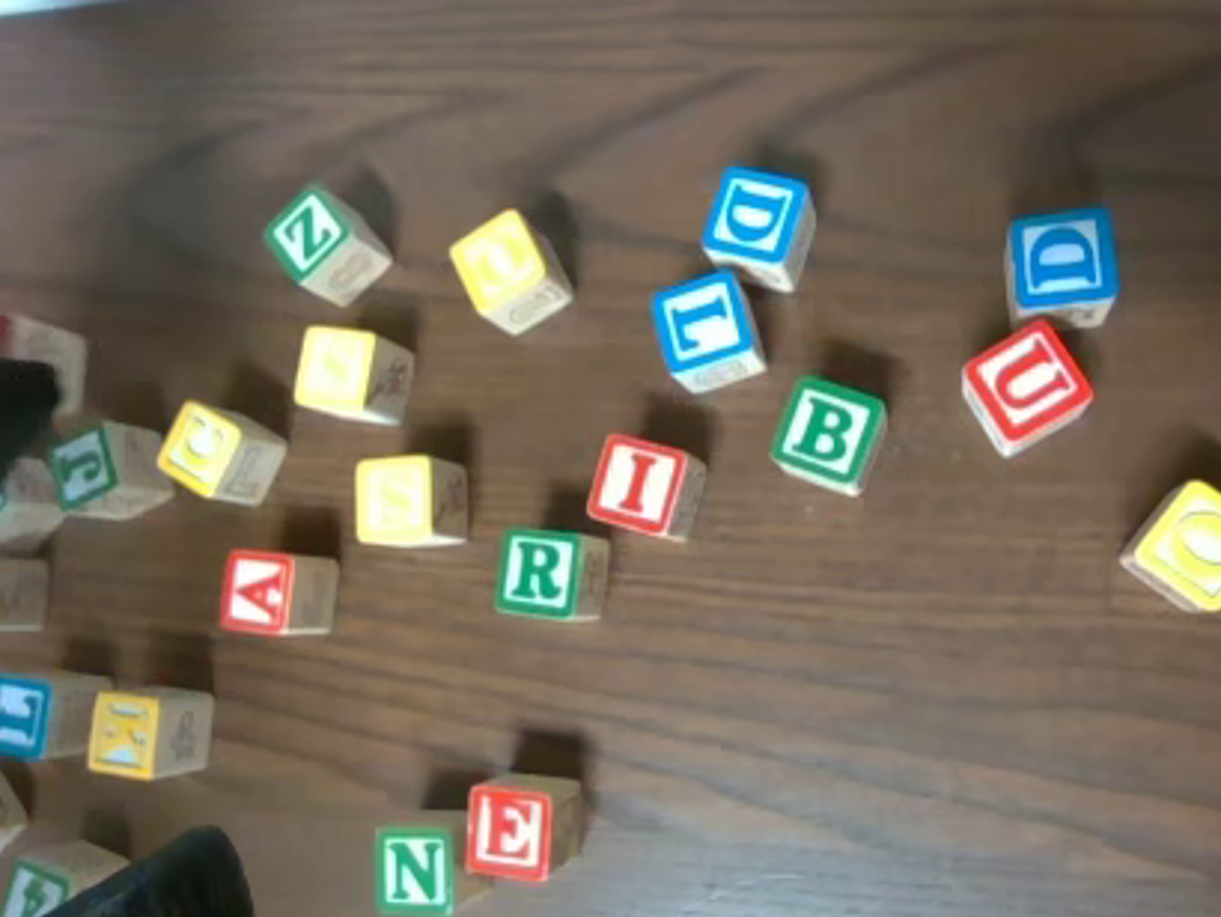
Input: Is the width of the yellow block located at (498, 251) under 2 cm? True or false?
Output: false
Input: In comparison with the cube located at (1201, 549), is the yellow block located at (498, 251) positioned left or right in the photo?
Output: left
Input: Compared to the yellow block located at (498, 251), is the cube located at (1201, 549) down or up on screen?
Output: down
